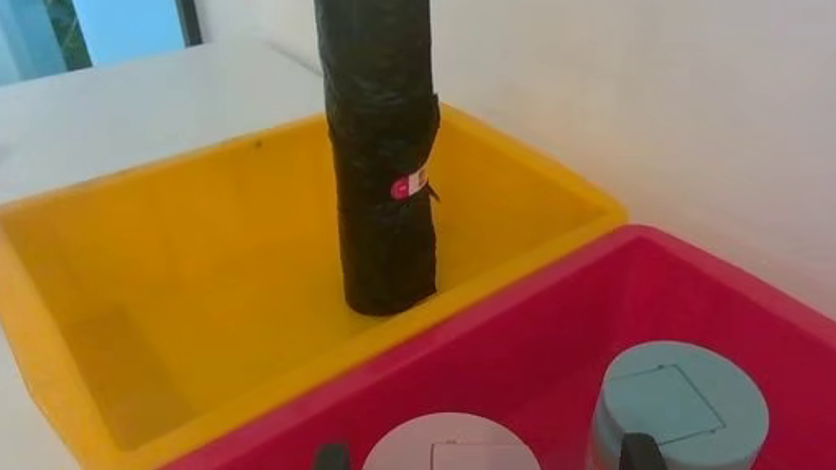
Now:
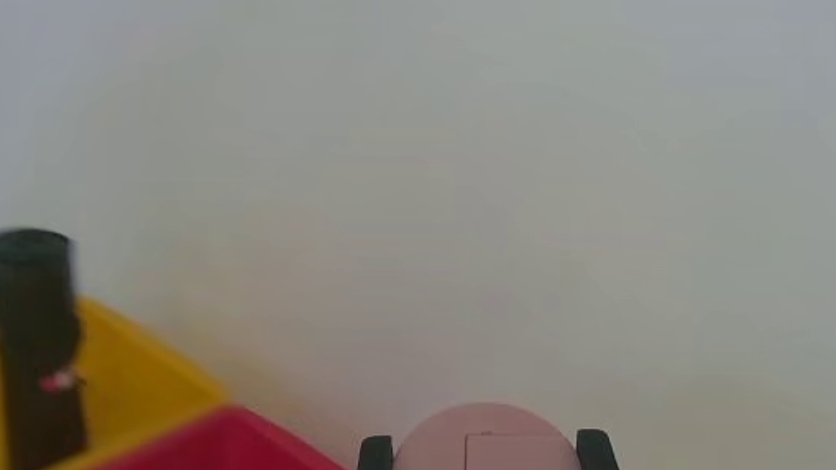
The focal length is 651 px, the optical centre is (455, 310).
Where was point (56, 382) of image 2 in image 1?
[405, 187]
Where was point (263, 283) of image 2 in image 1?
[662, 48]
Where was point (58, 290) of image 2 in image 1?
[417, 38]
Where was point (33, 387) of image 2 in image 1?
[377, 191]
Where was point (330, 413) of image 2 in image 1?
[759, 242]
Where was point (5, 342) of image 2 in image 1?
[347, 126]
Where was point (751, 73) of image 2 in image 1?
out of view
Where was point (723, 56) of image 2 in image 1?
out of view
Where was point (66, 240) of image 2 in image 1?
out of view
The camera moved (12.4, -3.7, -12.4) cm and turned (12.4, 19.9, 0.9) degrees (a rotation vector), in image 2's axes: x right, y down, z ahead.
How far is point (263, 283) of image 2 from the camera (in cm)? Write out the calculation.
Match in image 1: (662, 48)
Lens distortion: small
Corrected for the turn = (662, 48) rotated by (-12.4, -19.9, -0.9) degrees = (421, 208)
Shift in x = 421 − 263 = 158 px
Pixels from centre = 421 − 455 = -34 px
Depth = (focal length × move right − pixels from centre × move ahead) ÷ shift = (651 × 12.4 − (-34) × (-12.4)) ÷ 158 = (8072.4 − 421.6) ÷ 158 = 7650.8 ÷ 158 = 48.4 cm
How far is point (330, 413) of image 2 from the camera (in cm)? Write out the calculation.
Match in image 1: (759, 242)
Lens distortion: small
Corrected for the turn = (759, 242) rotated by (-12.4, -19.9, -0.9) degrees = (513, 382)
Shift in x = 513 − 330 = 183 px
Pixels from centre = 513 − 455 = 58 px
Depth = (focal length × move right − pixels from centre × move ahead) ÷ shift = (651 × 12.4 − 58 × (-12.4)) ÷ 183 = (8072.4 − (-719.2)) ÷ 183 = 8791.6 ÷ 183 = 48.0 cm
